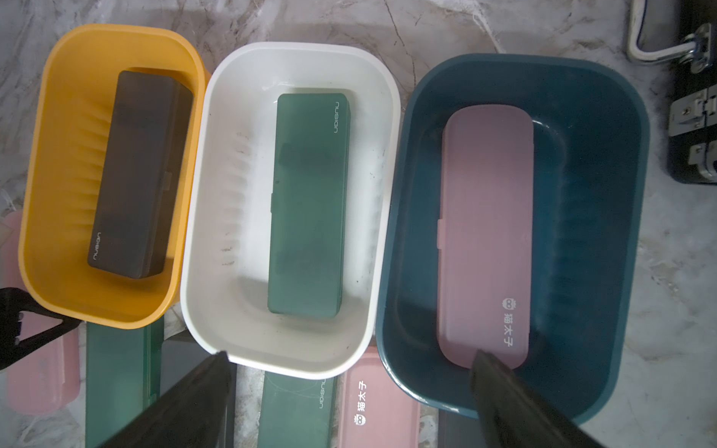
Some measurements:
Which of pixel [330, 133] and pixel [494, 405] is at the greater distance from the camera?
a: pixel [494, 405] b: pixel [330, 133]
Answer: b
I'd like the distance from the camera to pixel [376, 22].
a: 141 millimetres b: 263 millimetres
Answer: b
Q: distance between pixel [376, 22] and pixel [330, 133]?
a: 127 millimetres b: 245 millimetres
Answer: a
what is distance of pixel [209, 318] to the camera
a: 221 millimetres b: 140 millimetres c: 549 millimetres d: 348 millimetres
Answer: a
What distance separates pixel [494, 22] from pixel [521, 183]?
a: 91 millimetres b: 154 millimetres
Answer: b
